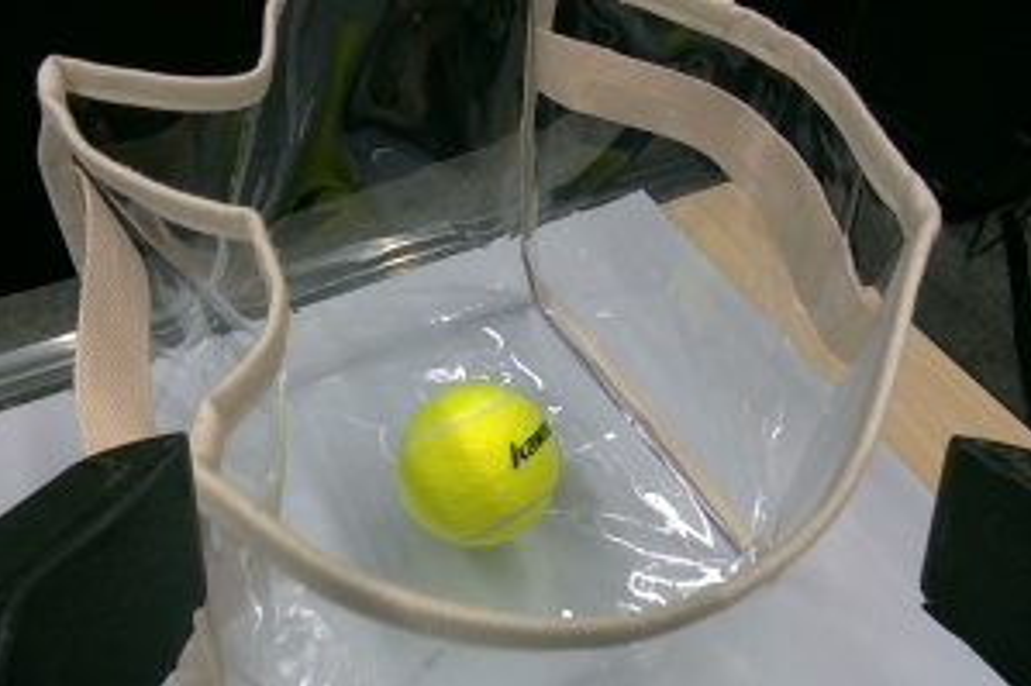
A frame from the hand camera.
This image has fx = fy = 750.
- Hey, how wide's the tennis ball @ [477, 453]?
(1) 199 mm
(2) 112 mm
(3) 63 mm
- 3
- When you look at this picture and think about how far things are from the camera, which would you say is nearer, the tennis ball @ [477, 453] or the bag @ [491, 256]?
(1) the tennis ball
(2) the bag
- 1
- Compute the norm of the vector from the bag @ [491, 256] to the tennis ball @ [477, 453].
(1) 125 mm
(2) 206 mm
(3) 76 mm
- 2
